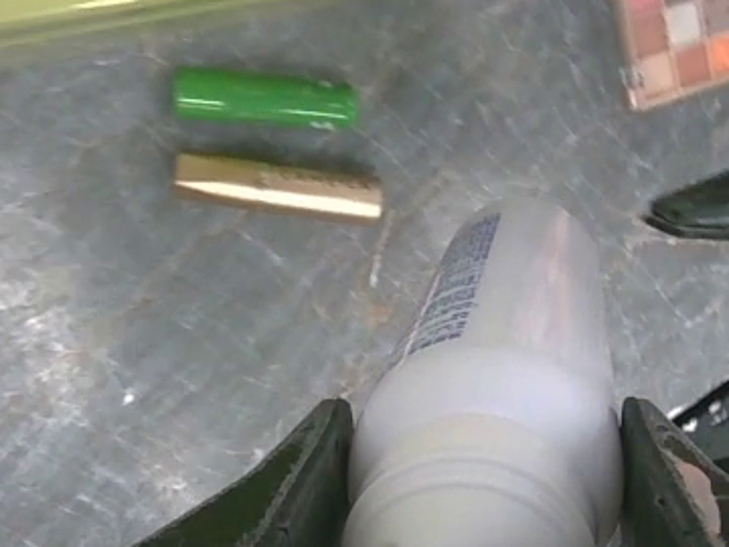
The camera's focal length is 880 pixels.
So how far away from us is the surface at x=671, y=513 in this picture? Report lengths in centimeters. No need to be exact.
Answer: Maybe 9 cm.
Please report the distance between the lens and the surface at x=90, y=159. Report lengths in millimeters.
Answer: I'd say 349 mm.
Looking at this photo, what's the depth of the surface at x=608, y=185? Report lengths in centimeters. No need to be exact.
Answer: Maybe 40 cm.
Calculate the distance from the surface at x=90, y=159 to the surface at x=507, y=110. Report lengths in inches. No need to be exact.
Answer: It's about 7 in.
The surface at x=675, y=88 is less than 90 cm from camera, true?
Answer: yep
